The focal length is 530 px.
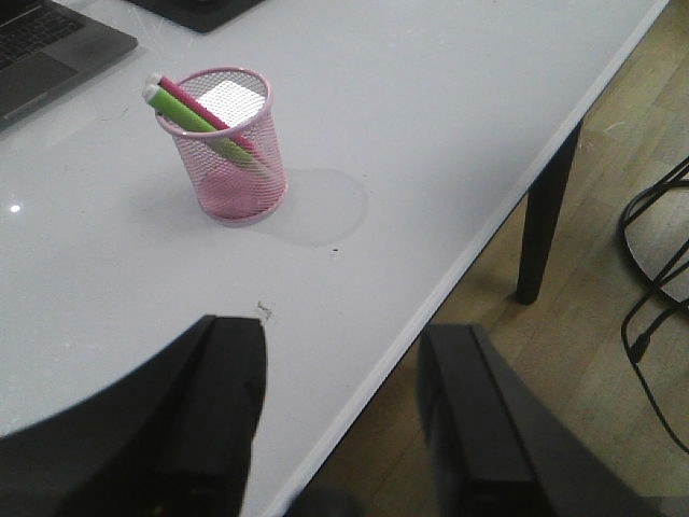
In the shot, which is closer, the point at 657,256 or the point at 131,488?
the point at 131,488

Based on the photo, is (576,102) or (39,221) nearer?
(39,221)

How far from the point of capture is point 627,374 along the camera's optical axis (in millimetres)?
1144

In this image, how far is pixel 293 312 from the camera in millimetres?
392

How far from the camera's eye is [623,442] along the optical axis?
105.5 cm

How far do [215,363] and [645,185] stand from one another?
1651 millimetres

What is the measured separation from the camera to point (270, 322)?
0.388 meters

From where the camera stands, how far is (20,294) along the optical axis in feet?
1.382

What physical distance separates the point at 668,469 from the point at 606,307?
363 millimetres

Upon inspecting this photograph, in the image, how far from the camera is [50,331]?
1.303 ft

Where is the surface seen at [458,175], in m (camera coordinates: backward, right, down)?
(-0.471, 0.101, -0.053)

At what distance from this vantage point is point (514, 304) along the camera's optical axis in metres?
1.274

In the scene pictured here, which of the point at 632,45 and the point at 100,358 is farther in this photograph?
the point at 632,45

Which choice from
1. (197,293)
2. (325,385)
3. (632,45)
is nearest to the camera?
(325,385)

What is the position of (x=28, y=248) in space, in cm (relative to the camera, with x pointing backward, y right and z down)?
(-45.2, -26.9, 1.2)

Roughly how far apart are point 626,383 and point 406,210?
0.935m

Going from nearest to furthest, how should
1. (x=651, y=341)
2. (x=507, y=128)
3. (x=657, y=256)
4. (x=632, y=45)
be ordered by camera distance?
(x=507, y=128) < (x=632, y=45) < (x=651, y=341) < (x=657, y=256)

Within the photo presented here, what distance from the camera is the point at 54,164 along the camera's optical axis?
521mm

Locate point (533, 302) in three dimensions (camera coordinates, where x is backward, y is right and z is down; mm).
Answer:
(-1270, 450, 162)

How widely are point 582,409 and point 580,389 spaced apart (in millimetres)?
45

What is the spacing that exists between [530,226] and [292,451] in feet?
2.800

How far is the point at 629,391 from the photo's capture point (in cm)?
111.9

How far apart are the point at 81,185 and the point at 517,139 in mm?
410
